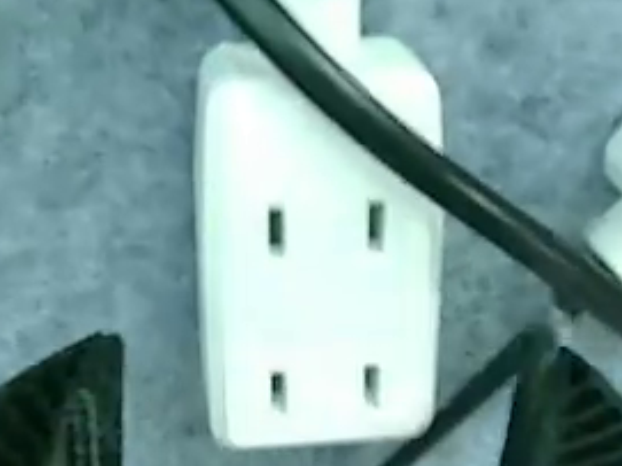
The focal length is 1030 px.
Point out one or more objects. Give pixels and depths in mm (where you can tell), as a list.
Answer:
- boxy white socket block (317, 242): 127 mm
- black cord (372, 102)

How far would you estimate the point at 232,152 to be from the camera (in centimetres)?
12.1

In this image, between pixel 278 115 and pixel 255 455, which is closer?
pixel 278 115

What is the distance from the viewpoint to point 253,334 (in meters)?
0.13

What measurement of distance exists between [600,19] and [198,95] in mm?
55

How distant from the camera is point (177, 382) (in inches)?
6.16

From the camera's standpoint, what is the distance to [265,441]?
5.42 inches

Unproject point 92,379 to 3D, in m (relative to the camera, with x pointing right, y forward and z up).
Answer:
(-0.025, 0.117, -0.017)

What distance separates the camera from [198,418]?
0.523 feet

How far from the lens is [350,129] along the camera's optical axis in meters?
0.12

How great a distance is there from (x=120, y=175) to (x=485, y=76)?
5.2 cm

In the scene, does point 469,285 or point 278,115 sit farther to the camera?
point 469,285

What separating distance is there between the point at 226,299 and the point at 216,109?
24 mm

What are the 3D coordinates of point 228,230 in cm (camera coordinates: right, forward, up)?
(-1.0, 12.5, 0.0)

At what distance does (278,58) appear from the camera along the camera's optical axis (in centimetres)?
11.7

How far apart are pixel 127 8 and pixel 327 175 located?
36mm

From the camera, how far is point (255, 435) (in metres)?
0.14

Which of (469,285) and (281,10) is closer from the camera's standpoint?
(281,10)
